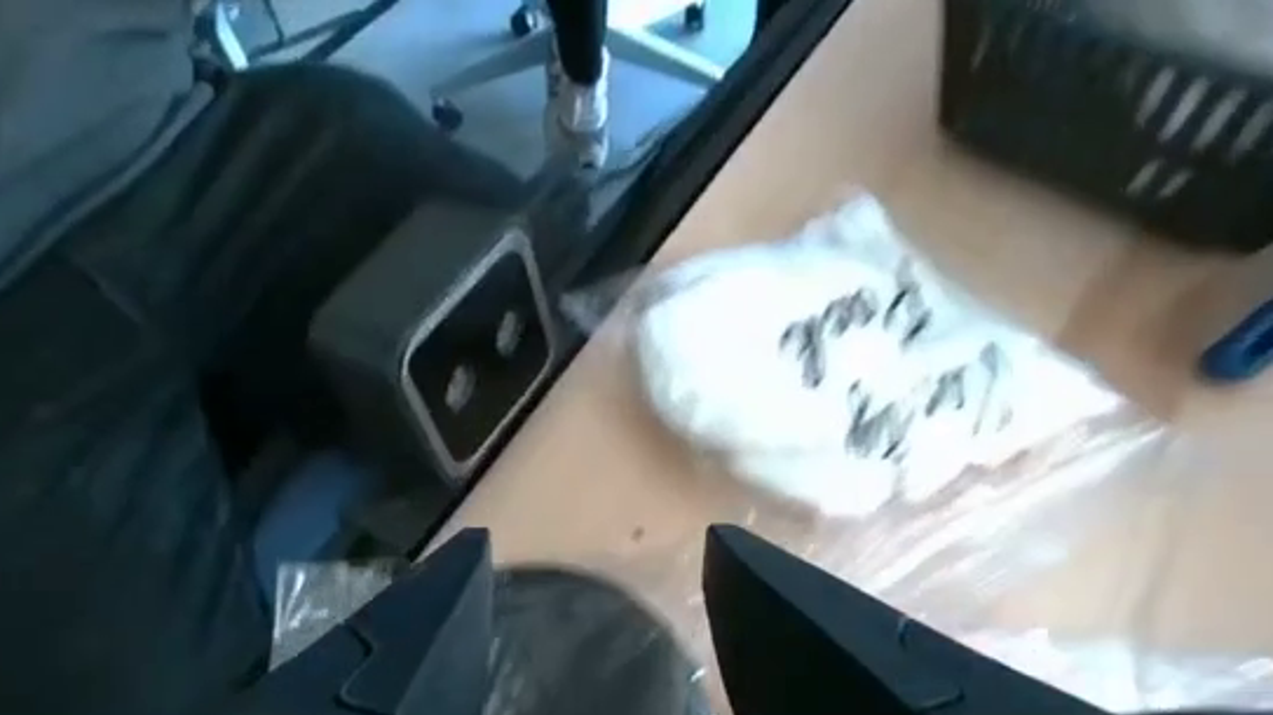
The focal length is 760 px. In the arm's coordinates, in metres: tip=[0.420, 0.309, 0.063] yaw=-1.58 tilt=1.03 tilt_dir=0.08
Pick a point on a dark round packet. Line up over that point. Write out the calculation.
Dark round packet: pixel (580, 702)
Spot straight below the gripper: (632, 681)
Offset right in the image: about -0.010 m
Offset up in the image: about -0.003 m
Image right, in the arm's axes = (cos(yaw), sin(yaw)) = (cos(-1.58), sin(-1.58)) = (-0.009, -1.000)
Image up, in the arm's axes = (-sin(yaw), cos(yaw)) = (1.000, -0.009)
Move = offset right * image right + offset up * image up = -0.010 * (-0.009, -1.000) + (-0.003) * (1.000, -0.009) = (-0.003, 0.010) m
Target = tip + move = (0.420, 0.309) + (-0.003, 0.010) = (0.417, 0.319) m
Length of the move = sqrt((-0.003)^2 + 0.010^2) = 0.010 m
Lined up before moving (within 0.02 m)? 0.010 < 0.02, so yes
